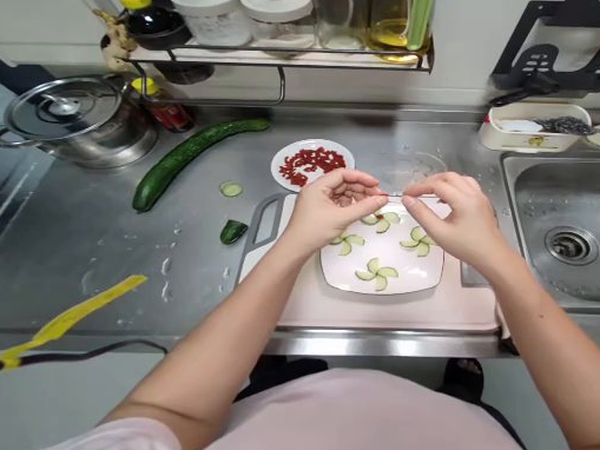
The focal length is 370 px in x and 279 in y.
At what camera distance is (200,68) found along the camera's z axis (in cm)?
50.4

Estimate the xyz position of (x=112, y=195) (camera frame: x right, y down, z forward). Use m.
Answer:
(-0.314, -0.075, 0.720)

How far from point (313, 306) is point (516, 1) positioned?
68.5cm

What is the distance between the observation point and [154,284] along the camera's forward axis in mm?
637

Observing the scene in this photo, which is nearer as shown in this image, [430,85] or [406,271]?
[406,271]

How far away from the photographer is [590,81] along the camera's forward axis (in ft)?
1.48

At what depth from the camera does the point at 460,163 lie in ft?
2.11

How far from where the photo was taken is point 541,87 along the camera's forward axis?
47.0 cm

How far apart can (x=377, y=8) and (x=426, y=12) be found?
0.08 metres

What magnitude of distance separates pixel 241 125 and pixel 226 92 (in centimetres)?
8.4

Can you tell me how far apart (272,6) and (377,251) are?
448mm

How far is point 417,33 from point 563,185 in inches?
25.40

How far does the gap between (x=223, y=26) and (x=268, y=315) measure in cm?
42.0

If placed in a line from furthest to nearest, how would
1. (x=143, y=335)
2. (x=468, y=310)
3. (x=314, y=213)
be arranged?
(x=143, y=335)
(x=468, y=310)
(x=314, y=213)

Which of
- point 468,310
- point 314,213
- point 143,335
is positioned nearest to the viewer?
point 314,213

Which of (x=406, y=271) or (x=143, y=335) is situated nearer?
(x=406, y=271)

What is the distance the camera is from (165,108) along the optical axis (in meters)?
0.68

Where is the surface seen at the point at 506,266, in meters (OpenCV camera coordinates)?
(0.185, 0.051, 0.321)

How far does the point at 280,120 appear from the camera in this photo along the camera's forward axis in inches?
29.27

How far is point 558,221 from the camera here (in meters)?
0.75

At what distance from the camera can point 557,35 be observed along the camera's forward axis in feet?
1.41

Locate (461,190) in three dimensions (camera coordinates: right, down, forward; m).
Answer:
(0.154, -0.042, 0.335)

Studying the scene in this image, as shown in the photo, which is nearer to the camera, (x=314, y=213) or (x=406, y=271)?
(x=314, y=213)
